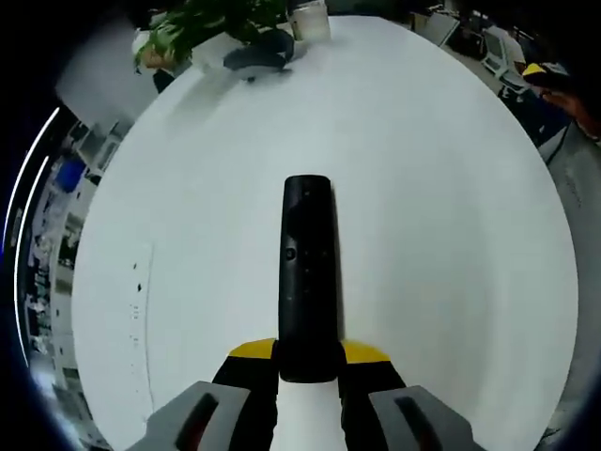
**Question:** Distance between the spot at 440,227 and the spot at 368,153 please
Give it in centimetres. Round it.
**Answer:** Best guess: 9 cm.

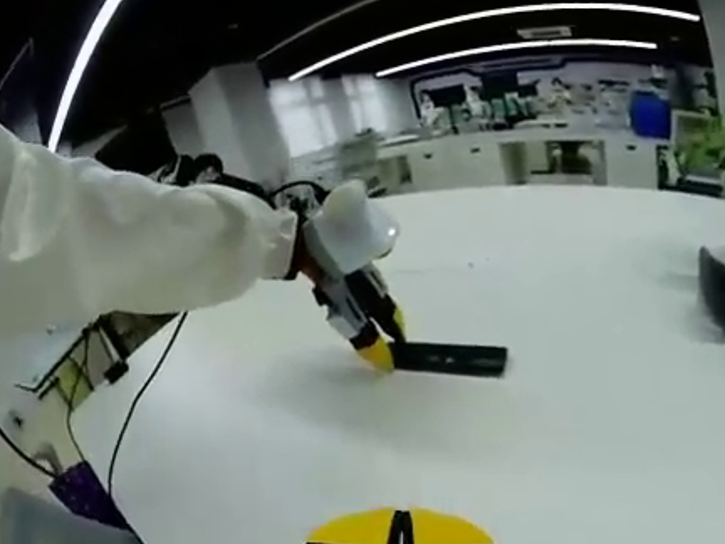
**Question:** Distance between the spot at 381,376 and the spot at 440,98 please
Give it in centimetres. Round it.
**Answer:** Best guess: 526 cm.

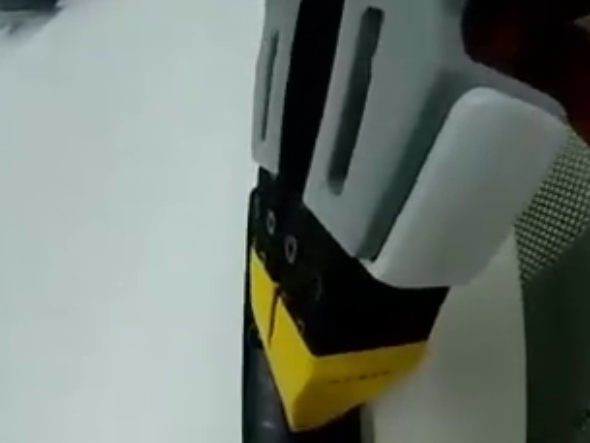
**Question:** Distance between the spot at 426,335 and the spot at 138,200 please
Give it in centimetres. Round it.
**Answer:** Best guess: 15 cm.

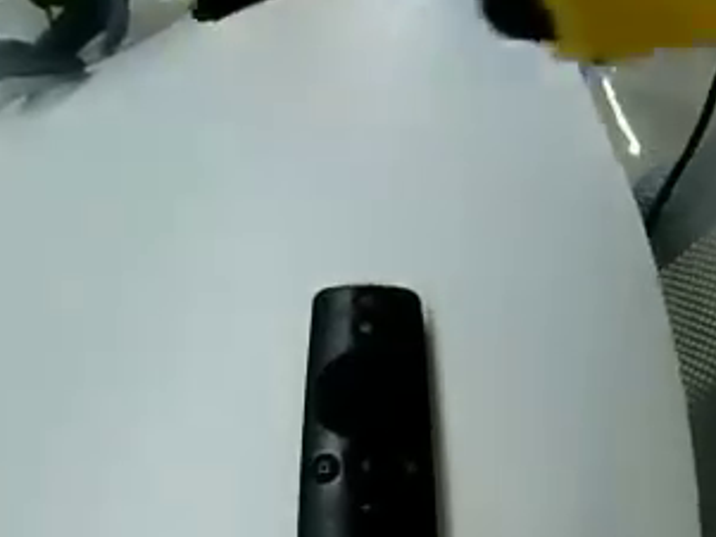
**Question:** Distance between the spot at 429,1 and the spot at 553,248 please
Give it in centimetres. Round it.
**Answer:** Best guess: 39 cm.

